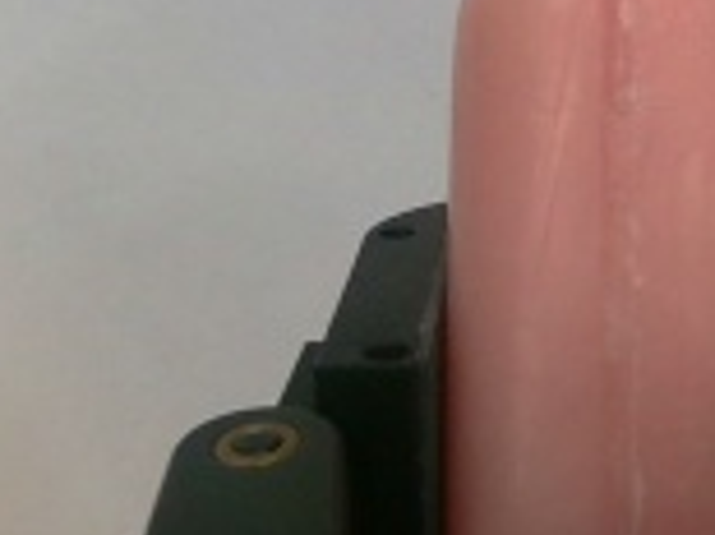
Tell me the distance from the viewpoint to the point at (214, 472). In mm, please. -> 75 millimeters
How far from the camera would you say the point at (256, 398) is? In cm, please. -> 18.0 centimeters
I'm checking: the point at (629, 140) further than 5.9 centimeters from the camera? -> yes
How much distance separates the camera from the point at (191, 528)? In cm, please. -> 7.0 centimeters
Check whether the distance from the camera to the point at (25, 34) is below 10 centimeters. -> no
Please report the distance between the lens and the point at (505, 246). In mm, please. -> 81 millimeters
